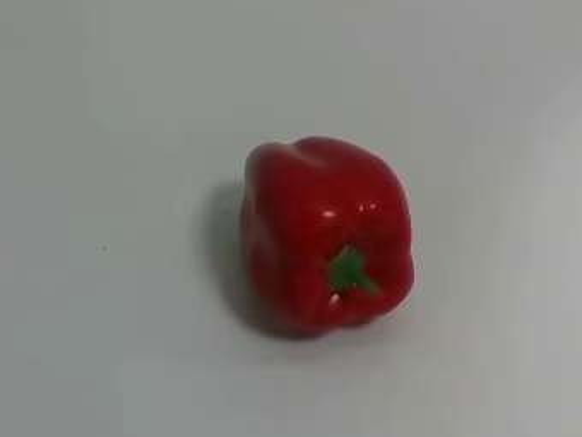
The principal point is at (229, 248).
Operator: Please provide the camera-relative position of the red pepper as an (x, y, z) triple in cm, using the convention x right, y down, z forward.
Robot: (4.0, -0.9, 41.9)
